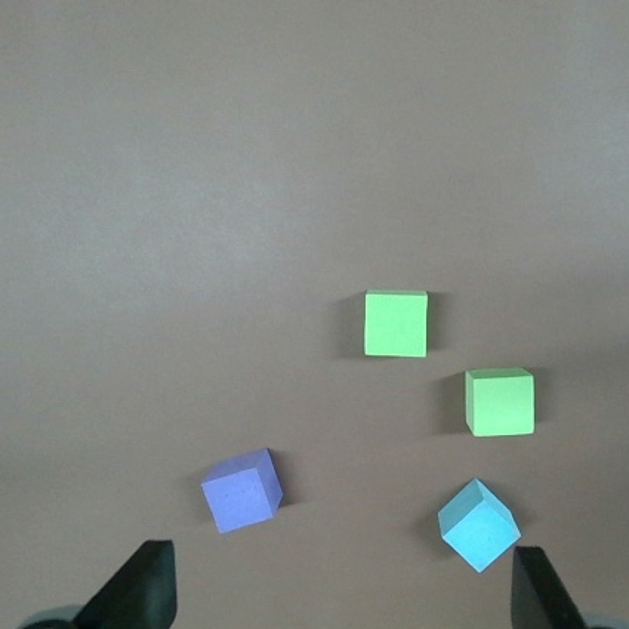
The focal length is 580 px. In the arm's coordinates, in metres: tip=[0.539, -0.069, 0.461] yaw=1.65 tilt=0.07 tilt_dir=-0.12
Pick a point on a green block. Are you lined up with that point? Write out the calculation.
Green block: at (499, 395)
Going straight down, the gripper lands at: (376, 350)
Error right in the picture: about 0.122 m
Error up in the picture: about -0.039 m
Picture right, in the arm's axes = (cos(yaw), sin(yaw)) = (cos(1.65), sin(1.65)) = (-0.079, 0.997)
Picture up, in the arm's axes = (-sin(yaw), cos(yaw)) = (-0.997, -0.079)
Move = error right * picture right + error up * picture up = 0.122 * (-0.079, 0.997) + (-0.039) * (-0.997, -0.079) = (0.029, 0.125) m
Goal = tip + move = (0.539, -0.069) + (0.029, 0.125) = (0.568, 0.056) m
Length of the move = sqrt(0.029^2 + 0.125^2) = 0.128 m
Lined up (within 0.02 m)? 0.128 >= 0.02, so no
